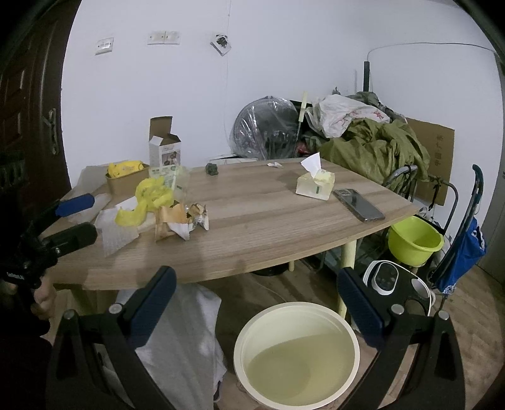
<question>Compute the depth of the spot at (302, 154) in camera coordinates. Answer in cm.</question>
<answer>110.8</answer>
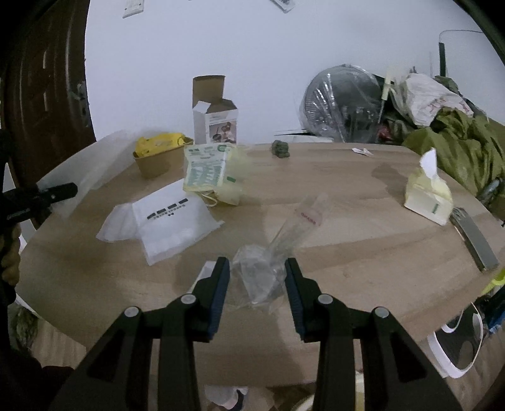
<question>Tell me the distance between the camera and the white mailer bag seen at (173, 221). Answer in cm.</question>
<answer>25.7</answer>
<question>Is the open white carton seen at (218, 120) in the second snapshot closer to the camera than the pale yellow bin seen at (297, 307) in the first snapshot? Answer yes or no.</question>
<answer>No</answer>
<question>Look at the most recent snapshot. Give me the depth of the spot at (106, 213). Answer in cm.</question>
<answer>30.8</answer>
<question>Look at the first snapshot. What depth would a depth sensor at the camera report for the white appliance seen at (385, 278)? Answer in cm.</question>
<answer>67.6</answer>
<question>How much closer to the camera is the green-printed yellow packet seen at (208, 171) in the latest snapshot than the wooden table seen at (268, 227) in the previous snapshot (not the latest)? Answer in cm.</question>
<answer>8.3</answer>
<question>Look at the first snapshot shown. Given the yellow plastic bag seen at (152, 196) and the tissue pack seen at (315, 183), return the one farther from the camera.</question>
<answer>tissue pack</answer>
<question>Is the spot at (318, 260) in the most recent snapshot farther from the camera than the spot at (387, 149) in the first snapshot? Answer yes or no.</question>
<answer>No</answer>
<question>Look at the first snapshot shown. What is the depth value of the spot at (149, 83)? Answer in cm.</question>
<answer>65.7</answer>
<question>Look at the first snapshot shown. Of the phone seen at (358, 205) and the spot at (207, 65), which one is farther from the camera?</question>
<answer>spot at (207, 65)</answer>
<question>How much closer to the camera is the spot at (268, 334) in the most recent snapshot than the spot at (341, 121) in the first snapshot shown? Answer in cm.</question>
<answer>79.9</answer>
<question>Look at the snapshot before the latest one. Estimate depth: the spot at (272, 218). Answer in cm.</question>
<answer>40.6</answer>
